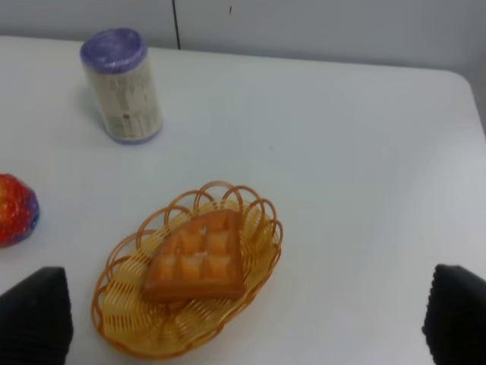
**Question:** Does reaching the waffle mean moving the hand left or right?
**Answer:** Left

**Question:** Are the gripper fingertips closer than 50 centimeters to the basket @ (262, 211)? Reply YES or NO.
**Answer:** YES

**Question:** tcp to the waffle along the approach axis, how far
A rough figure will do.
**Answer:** Around 23 centimeters

